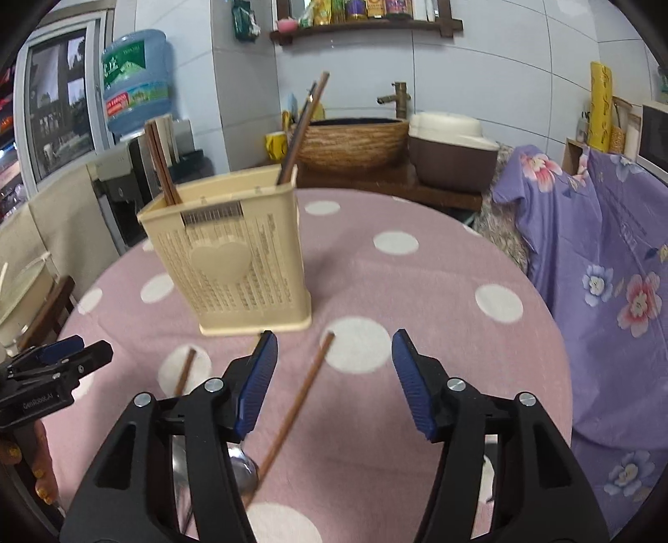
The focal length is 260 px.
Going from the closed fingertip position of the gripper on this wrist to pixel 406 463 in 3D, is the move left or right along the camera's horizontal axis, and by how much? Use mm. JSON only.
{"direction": "right", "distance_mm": 53}

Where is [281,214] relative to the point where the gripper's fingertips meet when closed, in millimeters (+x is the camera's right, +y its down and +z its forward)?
(-41, -77, 57)

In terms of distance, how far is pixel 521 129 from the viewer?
2.345 feet

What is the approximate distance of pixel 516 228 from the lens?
1.742ft

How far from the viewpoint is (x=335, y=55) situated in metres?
0.78

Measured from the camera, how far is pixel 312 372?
22.3 cm

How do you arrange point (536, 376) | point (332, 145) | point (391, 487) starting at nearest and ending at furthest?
point (391, 487), point (536, 376), point (332, 145)

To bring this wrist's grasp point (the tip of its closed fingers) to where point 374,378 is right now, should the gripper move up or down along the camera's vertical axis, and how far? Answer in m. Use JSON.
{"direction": "down", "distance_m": 0.062}

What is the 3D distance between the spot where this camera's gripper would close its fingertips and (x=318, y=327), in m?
0.14

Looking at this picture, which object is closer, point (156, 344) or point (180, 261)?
point (180, 261)

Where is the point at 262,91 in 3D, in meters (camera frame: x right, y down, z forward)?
(-0.297, -0.734, 0.843)

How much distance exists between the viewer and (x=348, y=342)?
0.25 m

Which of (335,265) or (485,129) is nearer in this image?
(335,265)

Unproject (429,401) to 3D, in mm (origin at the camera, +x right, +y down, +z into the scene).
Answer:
(30, 42, 70)

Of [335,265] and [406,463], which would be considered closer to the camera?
[406,463]

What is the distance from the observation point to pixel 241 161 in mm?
849

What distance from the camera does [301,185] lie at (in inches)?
26.74

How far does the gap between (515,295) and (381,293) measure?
0.610 feet

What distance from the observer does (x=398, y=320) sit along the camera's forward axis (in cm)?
26.9

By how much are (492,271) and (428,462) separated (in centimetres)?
27.4

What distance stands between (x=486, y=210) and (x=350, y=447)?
2.019ft

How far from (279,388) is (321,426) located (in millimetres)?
54

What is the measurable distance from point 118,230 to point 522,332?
4.186ft

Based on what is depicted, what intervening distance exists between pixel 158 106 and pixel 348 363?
0.97m

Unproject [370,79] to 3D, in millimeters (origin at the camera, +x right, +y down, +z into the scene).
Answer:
(141, -758, 815)

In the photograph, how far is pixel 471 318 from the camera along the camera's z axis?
0.853ft

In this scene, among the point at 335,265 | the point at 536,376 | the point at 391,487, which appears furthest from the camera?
the point at 335,265
